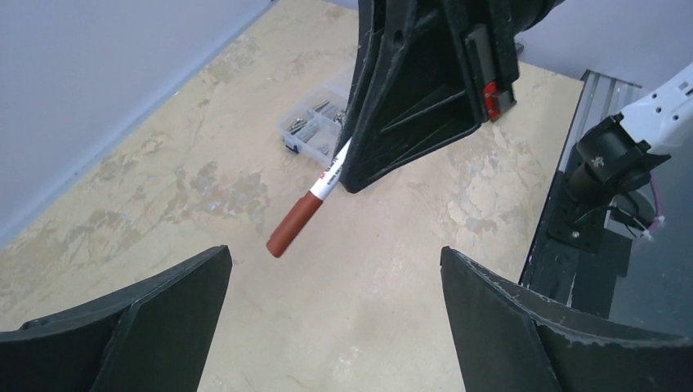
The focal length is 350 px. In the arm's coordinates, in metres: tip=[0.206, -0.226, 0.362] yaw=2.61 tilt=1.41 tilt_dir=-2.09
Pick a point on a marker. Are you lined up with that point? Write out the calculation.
Marker: at (309, 203)
Going straight down, the gripper lands at: (360, 366)
Gap right in the image ≈ -0.017 m
Gap up in the image ≈ 0.042 m
Image right, in the arm's axes = (cos(yaw), sin(yaw)) = (cos(2.61), sin(2.61)) = (-0.862, 0.507)
Image up, in the arm's axes = (-sin(yaw), cos(yaw)) = (-0.507, -0.862)
Move = gap right × image right + gap up × image up = -0.017 × (-0.862, 0.507) + 0.042 × (-0.507, -0.862) = (-0.007, -0.045) m
New position = tip + move = (0.206, -0.226) + (-0.007, -0.045) = (0.199, -0.271) m
Distance to move = √((-0.007)² + (-0.045)²) = 0.046 m
Lined up (within 0.02 m)? 0.046 ≥ 0.02, so no
